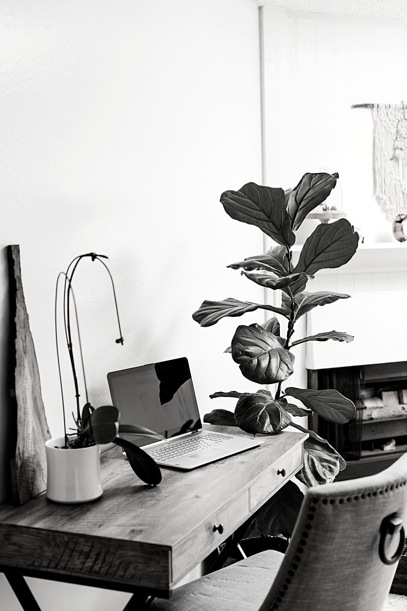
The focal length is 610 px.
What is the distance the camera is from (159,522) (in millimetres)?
1206

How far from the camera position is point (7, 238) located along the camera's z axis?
147 centimetres

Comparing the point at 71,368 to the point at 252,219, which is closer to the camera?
the point at 71,368

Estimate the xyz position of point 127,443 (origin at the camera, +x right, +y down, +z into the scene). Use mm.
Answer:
(-174, 314, 1389)

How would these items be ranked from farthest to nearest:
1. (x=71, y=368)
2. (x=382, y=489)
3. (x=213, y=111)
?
(x=213, y=111) → (x=71, y=368) → (x=382, y=489)

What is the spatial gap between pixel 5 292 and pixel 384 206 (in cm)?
240

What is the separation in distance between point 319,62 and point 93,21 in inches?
65.9

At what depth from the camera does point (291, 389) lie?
223 centimetres

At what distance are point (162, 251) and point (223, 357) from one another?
25.4 inches

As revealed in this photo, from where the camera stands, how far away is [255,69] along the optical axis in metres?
2.87

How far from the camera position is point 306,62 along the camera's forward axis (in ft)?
10.2

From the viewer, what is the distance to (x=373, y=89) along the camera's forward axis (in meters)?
3.26

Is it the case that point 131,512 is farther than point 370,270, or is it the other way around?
point 370,270

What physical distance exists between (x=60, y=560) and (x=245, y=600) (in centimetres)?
52

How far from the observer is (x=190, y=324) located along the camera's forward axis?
238 cm

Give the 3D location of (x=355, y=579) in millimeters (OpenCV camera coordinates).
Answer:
(285, 516, 1146)

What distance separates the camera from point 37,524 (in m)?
1.21

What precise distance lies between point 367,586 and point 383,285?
230 centimetres

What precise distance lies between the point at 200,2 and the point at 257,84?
57cm

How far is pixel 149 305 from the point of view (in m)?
2.10

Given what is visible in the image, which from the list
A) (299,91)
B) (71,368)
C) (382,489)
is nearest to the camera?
(382,489)

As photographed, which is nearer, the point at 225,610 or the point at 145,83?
the point at 225,610

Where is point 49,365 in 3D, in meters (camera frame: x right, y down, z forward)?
(-0.41, 0.16, 1.62)
